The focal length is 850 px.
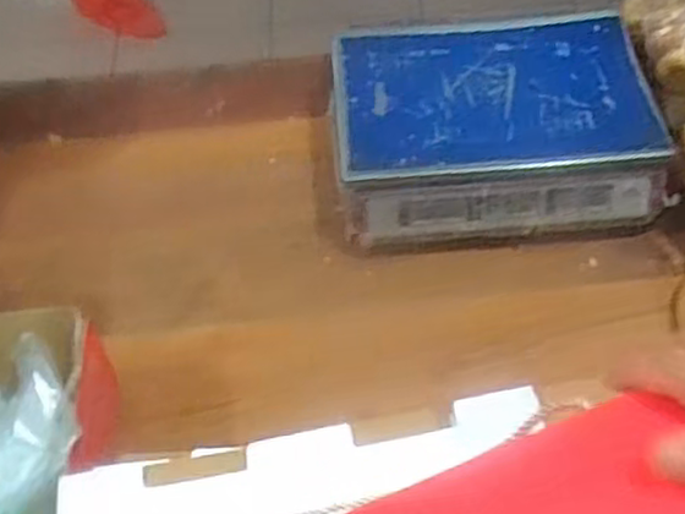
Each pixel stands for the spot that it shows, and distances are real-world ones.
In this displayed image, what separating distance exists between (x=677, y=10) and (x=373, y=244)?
16.09 inches

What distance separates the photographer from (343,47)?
0.972 meters

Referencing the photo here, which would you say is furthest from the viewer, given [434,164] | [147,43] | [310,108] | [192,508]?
[147,43]

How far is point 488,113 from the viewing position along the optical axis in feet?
2.938

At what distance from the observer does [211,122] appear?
1.075 meters

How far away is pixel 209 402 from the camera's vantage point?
2.737 feet

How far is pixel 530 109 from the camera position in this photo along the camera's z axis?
2.935 feet

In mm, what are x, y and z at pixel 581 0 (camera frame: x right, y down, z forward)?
(682, -731, 2390)

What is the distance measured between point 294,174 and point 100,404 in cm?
37.0

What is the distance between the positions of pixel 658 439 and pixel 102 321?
0.676m

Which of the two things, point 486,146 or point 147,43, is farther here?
point 147,43

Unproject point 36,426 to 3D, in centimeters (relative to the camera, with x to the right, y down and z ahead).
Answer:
(-22.0, 12.2, 61.9)

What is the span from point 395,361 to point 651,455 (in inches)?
22.27

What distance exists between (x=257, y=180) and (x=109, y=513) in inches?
19.04

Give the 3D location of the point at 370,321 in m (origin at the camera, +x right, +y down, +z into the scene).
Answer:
(0.028, 0.066, 0.871)

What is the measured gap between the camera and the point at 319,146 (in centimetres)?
102.9

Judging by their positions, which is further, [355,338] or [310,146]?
[310,146]

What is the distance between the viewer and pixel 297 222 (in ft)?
3.113

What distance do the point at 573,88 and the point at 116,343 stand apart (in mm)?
548

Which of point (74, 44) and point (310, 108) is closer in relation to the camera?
point (310, 108)

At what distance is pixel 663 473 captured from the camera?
290 millimetres

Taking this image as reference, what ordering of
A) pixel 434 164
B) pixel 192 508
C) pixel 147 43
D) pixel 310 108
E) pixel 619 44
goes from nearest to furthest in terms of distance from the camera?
pixel 192 508
pixel 434 164
pixel 619 44
pixel 310 108
pixel 147 43

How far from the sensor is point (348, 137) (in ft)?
2.866
